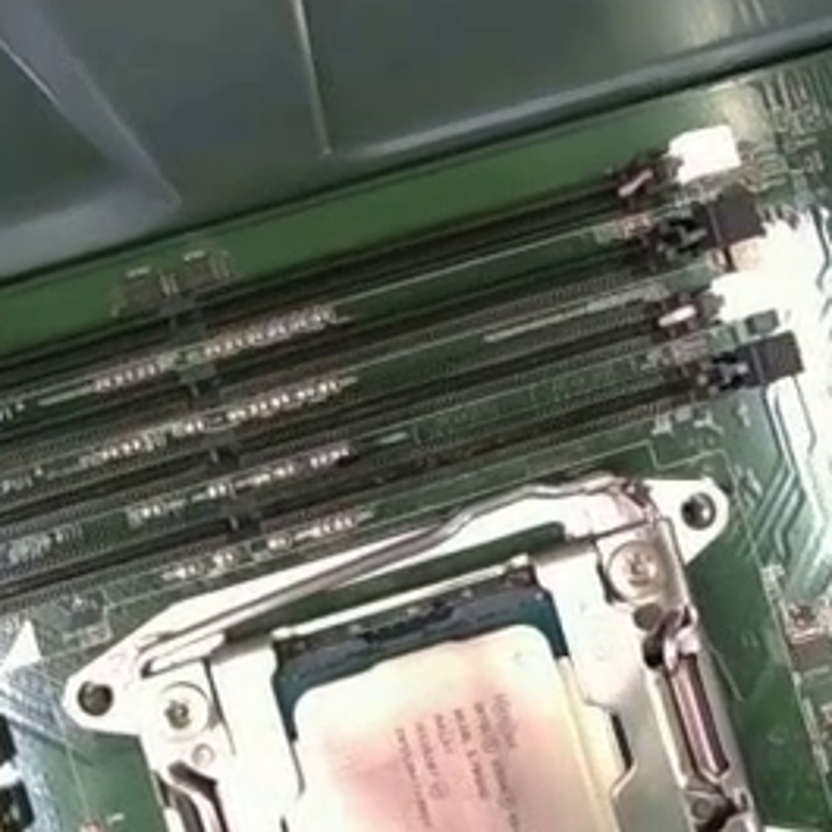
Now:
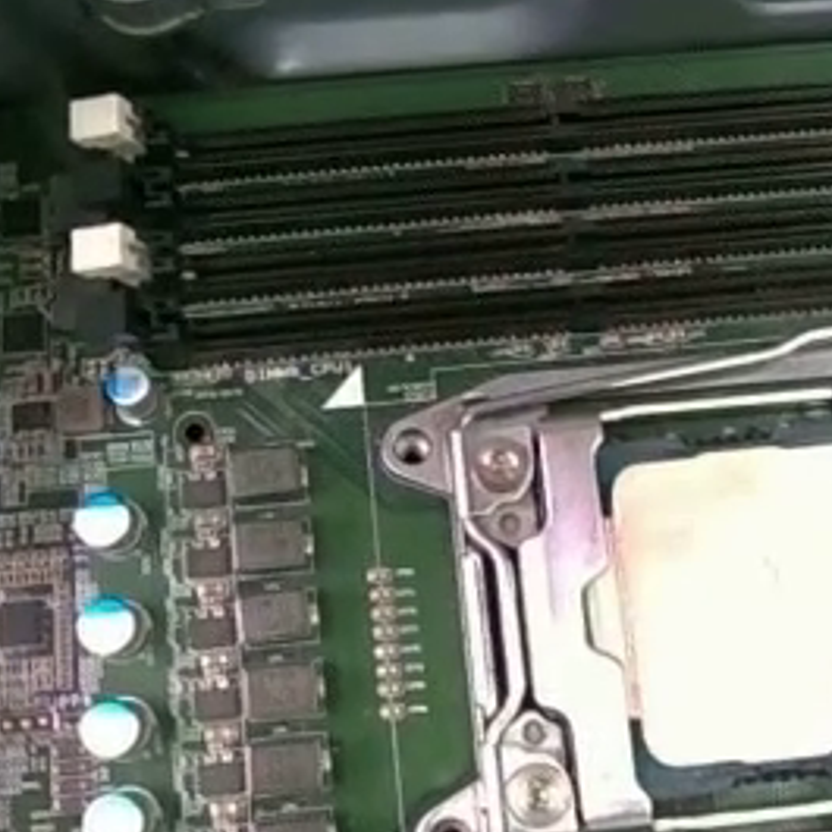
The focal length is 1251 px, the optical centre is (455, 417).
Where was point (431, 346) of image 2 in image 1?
[96, 586]
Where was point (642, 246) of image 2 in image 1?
[291, 440]
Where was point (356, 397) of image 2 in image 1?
[31, 653]
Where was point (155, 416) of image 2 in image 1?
out of view
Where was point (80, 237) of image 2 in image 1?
out of view
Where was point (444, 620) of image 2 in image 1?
out of view
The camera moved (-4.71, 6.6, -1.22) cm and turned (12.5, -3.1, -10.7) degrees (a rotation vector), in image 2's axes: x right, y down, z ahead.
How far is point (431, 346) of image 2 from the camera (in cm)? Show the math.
In image 1: (96, 586)
Lens distortion: small
With the camera's turn undone = (96, 586) rotated by (-12.5, 3.1, 10.7) degrees = (101, 803)
Shift in y = 803 - 346 = 457 px
Pixels from centre = 803 - 417 = 386 px
Depth = (focal length * move down - pixels from centre * move ahead) / shift = (1251 * 6.6 - 386 * (-1.22)) / 457 = (8256.6 - (-470.92)) / 457 = 8727.52 / 457 = 19.1 cm
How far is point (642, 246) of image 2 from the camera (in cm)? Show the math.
In image 1: (291, 440)
Lens distortion: small
With the camera's turn undone = (291, 440) rotated by (-12.5, 3.1, 10.7) degrees = (329, 690)
Shift in y = 690 - 246 = 444 px
Pixels from centre = 690 - 417 = 273 px
Depth = (focal length * move down - pixels from centre * move ahead) / shift = (1251 * 6.6 - 273 * (-1.22)) / 444 = (8256.6 - (-333.06)) / 444 = 8589.66 / 444 = 19.3 cm
